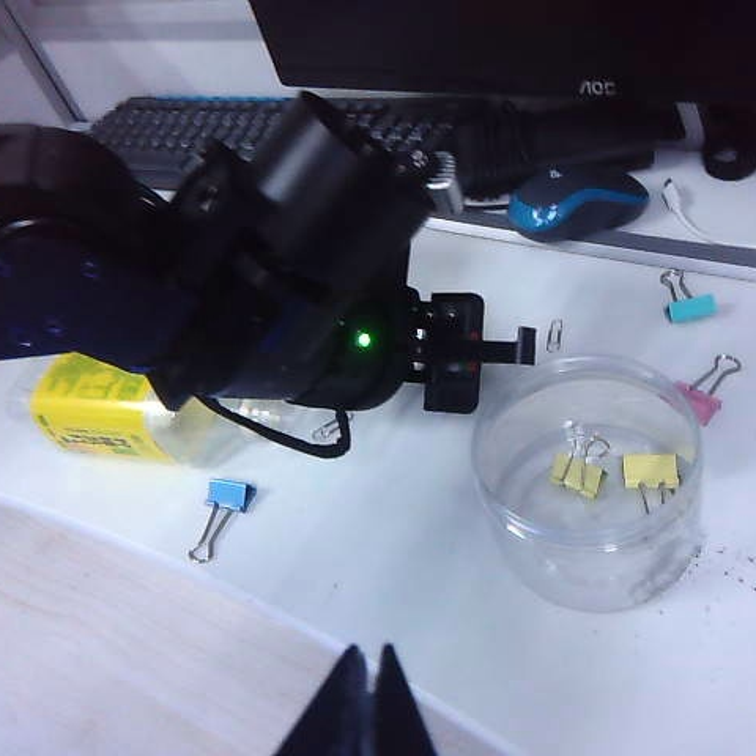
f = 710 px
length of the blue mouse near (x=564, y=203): 3.7 inches.
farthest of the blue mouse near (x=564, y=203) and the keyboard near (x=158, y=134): The keyboard.
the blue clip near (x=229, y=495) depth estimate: 16.1 inches.
